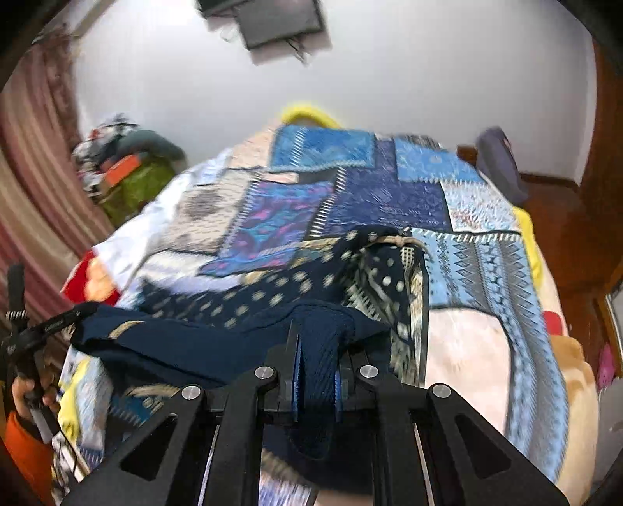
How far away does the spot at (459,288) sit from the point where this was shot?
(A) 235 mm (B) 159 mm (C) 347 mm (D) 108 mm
A
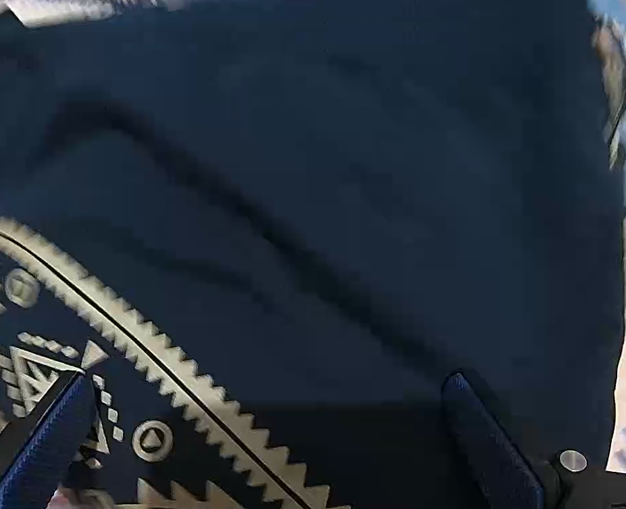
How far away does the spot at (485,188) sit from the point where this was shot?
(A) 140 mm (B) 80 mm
A
